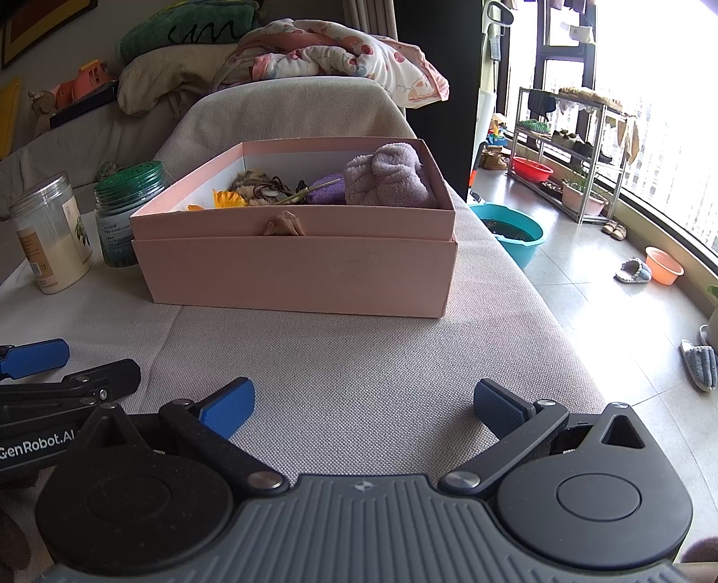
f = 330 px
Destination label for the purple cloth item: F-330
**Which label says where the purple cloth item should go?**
The purple cloth item should go to F-330.

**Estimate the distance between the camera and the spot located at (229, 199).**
24 cm.

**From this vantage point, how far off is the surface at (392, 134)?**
35 cm.

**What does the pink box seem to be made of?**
It seems to be made of cardboard.

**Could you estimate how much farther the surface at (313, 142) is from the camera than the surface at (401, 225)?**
15 cm.

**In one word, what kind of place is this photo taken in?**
Home

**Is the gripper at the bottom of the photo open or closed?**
It's wide open.

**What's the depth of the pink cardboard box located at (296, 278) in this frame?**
18 cm.

